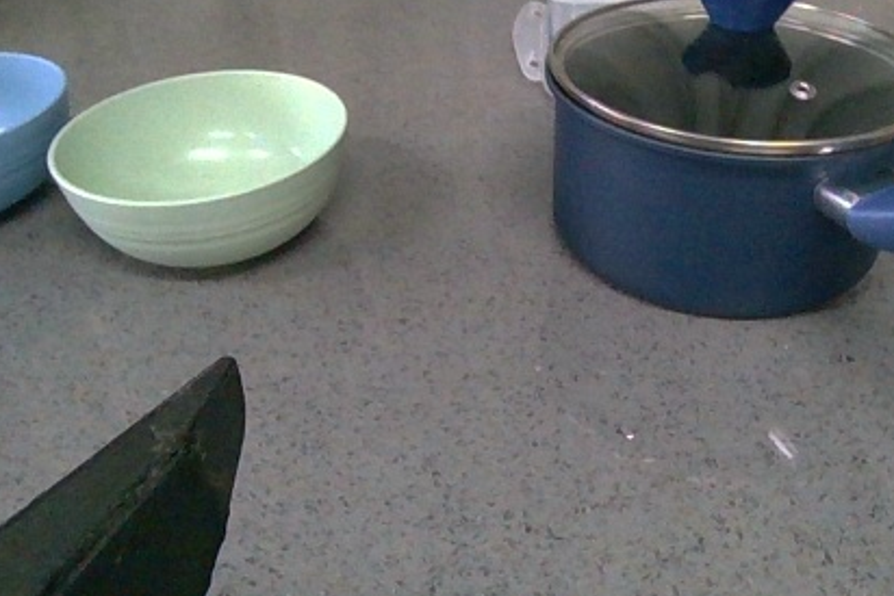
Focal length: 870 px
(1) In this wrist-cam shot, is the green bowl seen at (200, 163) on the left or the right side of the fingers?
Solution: Left.
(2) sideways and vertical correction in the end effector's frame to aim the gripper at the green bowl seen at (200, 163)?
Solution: Left: 0.174m, down: 0.148m.
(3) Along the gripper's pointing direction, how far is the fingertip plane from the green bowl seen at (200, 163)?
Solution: 0.327m.
